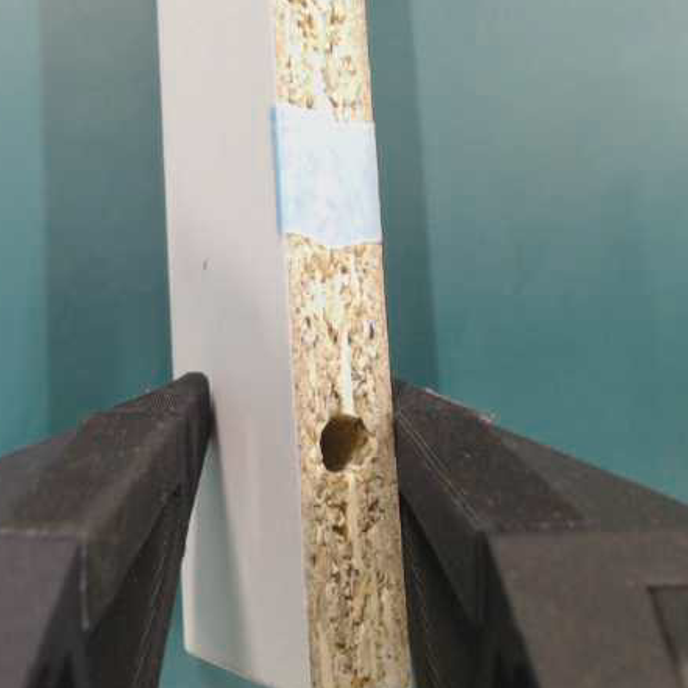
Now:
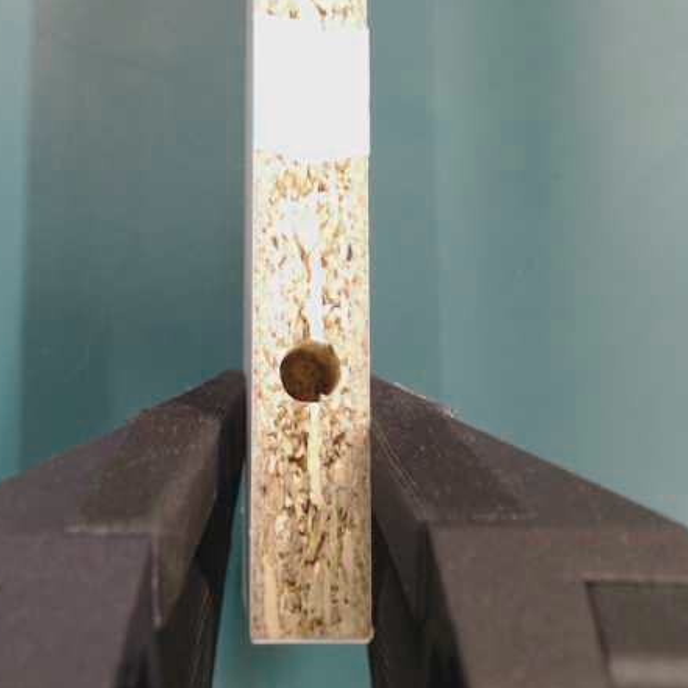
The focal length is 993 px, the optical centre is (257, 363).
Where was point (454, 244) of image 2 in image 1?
hidden
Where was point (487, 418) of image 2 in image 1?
hidden
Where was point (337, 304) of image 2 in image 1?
moved
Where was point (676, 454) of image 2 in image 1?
hidden
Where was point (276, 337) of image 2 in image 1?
moved
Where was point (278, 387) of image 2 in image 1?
moved
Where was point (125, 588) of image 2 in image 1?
on the gripper
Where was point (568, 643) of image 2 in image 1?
on the gripper
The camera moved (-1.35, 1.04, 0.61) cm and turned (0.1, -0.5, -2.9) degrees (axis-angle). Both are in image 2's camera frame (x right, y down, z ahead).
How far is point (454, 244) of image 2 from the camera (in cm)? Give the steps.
Same point in image 1: hidden, so can't triangulate
Estimated depth ≈ 17.6 cm
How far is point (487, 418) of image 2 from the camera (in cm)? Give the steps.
Same point in image 1: hidden, so can't triangulate
Estimated depth ≈ 17.5 cm
